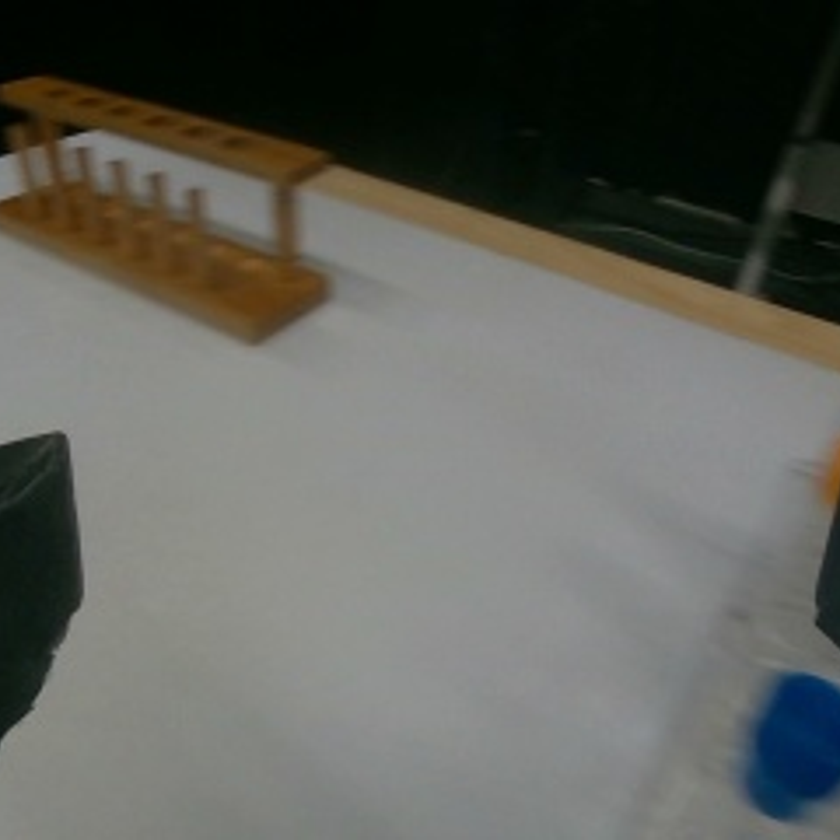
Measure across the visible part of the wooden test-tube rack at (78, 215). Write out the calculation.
Physical span ≈ 10.3 cm
Opposite edges: (136, 287), (184, 112)
Apparent span = √((184 − 136)² + (287 − 112)²) = 181 px
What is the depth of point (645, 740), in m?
0.23
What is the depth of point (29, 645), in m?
0.07
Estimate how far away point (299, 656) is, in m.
0.26
